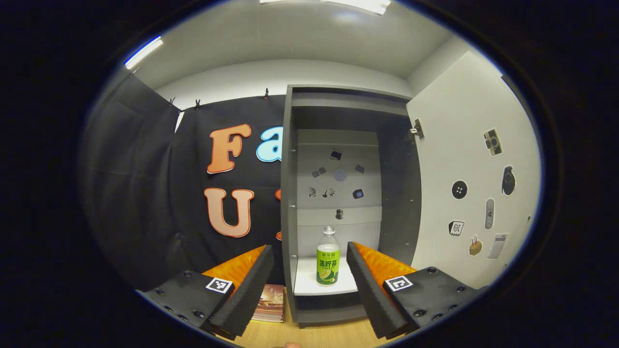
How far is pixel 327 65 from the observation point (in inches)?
59.39

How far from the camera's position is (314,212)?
1.988 feet

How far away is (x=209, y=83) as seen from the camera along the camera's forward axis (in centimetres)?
130.6

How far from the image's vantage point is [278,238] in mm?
746

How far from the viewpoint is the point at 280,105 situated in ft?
2.867

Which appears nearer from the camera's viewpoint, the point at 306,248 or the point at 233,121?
the point at 306,248

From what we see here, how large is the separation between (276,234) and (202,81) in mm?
2223

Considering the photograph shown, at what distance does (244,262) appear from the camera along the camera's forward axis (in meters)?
0.106

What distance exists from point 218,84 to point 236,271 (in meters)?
2.109

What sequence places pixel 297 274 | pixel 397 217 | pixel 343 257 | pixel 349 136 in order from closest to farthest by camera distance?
pixel 297 274 < pixel 397 217 < pixel 343 257 < pixel 349 136

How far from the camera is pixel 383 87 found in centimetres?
145.1

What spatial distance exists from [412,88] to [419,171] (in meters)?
1.904

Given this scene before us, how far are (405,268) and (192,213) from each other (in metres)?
1.104

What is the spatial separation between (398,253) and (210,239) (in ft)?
3.314

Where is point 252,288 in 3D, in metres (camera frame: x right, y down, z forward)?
(-0.042, 0.093, 0.078)

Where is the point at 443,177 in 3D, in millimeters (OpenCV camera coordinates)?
(311, 3, 261)

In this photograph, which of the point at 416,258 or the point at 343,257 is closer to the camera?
the point at 416,258

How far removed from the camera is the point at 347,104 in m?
0.385

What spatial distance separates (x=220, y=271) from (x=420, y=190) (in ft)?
1.549

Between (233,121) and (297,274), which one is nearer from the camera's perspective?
(297,274)

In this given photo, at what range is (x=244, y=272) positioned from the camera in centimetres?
9.1

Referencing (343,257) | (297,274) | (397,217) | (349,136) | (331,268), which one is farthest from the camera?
(349,136)

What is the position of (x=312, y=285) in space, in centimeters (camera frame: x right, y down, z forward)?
(0.8, 35.8, 33.8)
